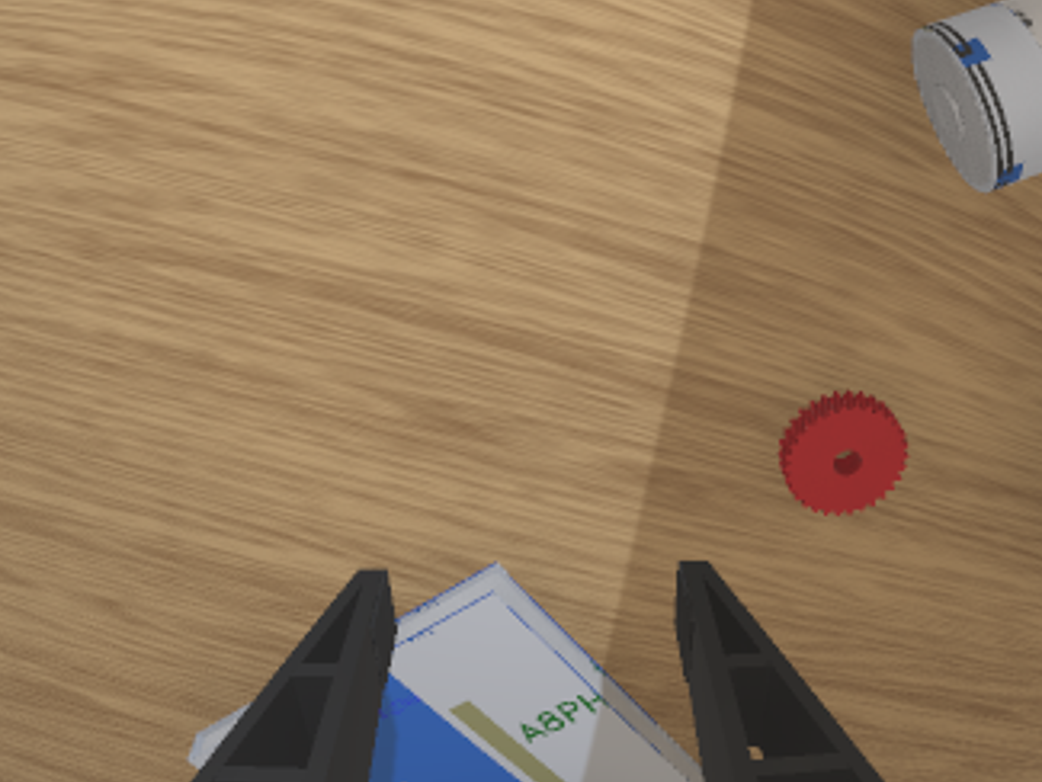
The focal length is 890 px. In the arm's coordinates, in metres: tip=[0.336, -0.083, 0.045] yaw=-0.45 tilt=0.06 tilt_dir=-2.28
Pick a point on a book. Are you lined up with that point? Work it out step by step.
Book: at (527, 751)
Where the gripper would land: (539, 448)
Offset right in the picture: about -0.008 m
Offset up in the picture: about -0.092 m
Picture right, in the arm's axes = (cos(yaw), sin(yaw)) = (cos(-0.45), sin(-0.45)) = (0.900, -0.435)
Picture up, in the arm's axes = (-sin(yaw), cos(yaw)) = (0.435, 0.900)
Move = offset right * picture right + offset up * picture up = -0.008 * (0.900, -0.435) + (-0.092) * (0.435, 0.900) = (-0.047, -0.079) m
New position = tip + move = (0.336, -0.083) + (-0.047, -0.079) = (0.289, -0.162) m
Distance to move = sqrt((-0.047)^2 + (-0.079)^2) = 0.092 m
Lined up (within 0.02 m)? 0.092 >= 0.02, so no
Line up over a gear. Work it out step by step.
Gear: at (851, 472)
Where the gripper would land: (539, 448)
Offset right in the picture: about 0.072 m
Offset up in the picture: about -0.003 m
Picture right, in the arm's axes = (cos(yaw), sin(yaw)) = (cos(-0.45), sin(-0.45)) = (0.900, -0.435)
Picture up, in the arm's axes = (-sin(yaw), cos(yaw)) = (0.435, 0.900)
Move = offset right * picture right + offset up * picture up = 0.072 * (0.900, -0.435) + (-0.003) * (0.435, 0.900) = (0.063, -0.034) m
New position = tip + move = (0.336, -0.083) + (0.063, -0.034) = (0.399, -0.117) m
Distance to move = sqrt(0.063^2 + (-0.034)^2) = 0.072 m
Lined up already (within 0.02 m)? 0.072 >= 0.02, so no
